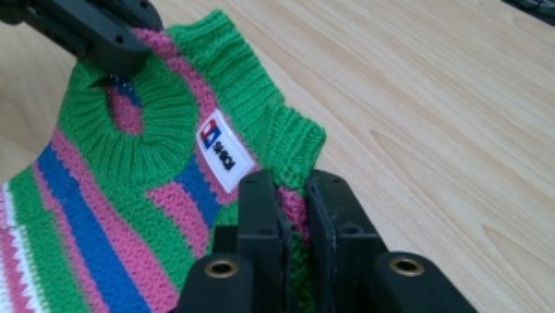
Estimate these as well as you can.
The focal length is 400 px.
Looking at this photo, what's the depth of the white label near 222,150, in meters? Approx. 0.143 m
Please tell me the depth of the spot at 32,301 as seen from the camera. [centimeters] Approx. 16.0 cm
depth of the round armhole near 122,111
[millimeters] Approx. 185 mm
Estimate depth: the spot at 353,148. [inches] Approx. 8.9 in
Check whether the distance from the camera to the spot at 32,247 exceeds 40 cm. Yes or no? No
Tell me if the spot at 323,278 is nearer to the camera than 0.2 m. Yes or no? Yes
